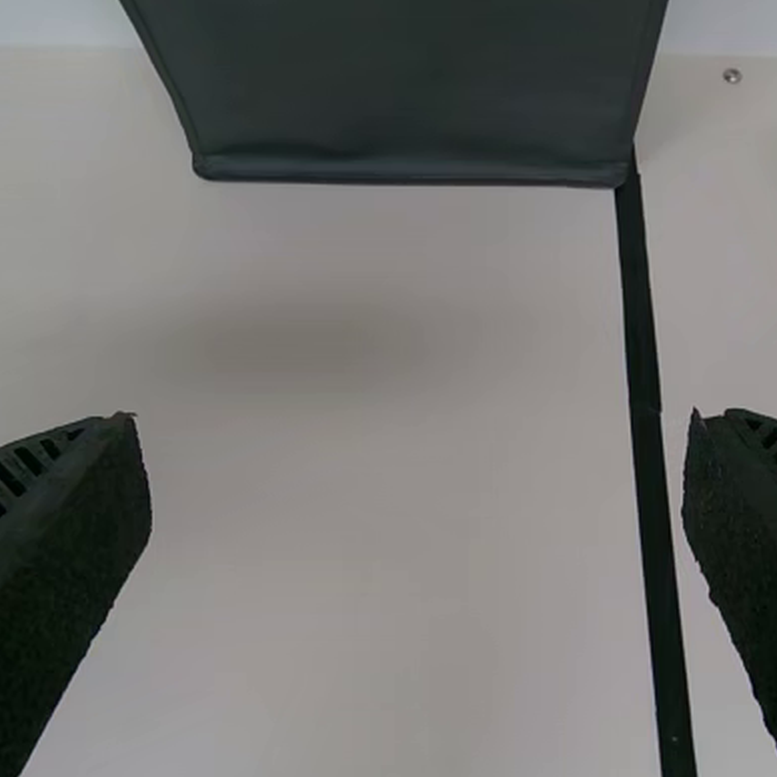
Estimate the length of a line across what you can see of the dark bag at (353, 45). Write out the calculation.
True span: about 28.7 cm
Edges: (147, 45), (655, 45)
Span in pixels = 655 - 147 = 508 px
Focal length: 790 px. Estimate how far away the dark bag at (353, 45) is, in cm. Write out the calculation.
Distance from the camera = focal length * true span / span in pixels = 790 * 28.7 / 508 = 44.6 cm
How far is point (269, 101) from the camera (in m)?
0.480
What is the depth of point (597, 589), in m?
0.424
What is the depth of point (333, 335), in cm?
48.7
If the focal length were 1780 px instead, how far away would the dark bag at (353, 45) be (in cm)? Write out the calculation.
Distance from the camera = focal length * true span / span in pixels = 1780 * 28.7 / 508 = 100.6 cm
